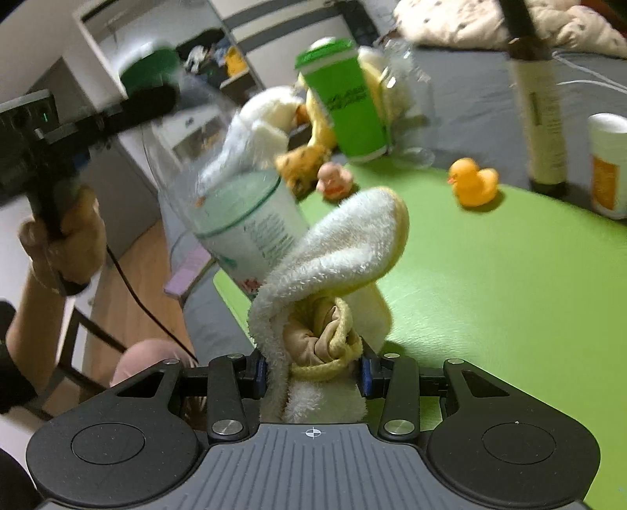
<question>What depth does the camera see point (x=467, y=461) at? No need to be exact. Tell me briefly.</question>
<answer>Depth: 42 millimetres.</answer>
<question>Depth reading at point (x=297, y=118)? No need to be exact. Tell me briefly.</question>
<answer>514 millimetres, roughly.</answer>
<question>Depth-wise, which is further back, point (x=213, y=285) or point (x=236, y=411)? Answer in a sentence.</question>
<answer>Point (x=213, y=285), it's more distant.</answer>
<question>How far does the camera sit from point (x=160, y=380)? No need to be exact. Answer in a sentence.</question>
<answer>Its depth is about 77 millimetres.</answer>
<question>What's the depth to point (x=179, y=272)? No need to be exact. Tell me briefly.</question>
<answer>Approximately 410 millimetres.</answer>
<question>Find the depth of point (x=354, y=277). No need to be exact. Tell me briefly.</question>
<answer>Somewhere near 95 millimetres.</answer>
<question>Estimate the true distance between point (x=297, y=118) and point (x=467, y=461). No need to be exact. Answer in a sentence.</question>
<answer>It's about 580 millimetres.</answer>
